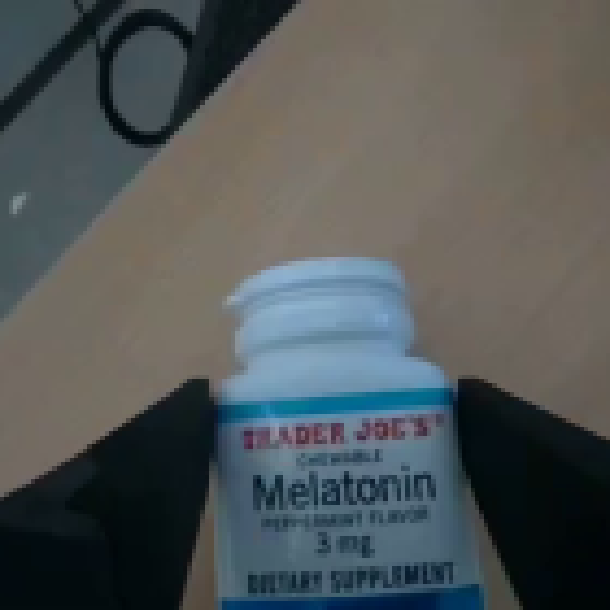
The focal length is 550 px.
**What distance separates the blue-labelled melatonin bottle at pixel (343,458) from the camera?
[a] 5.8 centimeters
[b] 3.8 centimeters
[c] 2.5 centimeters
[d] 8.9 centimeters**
d

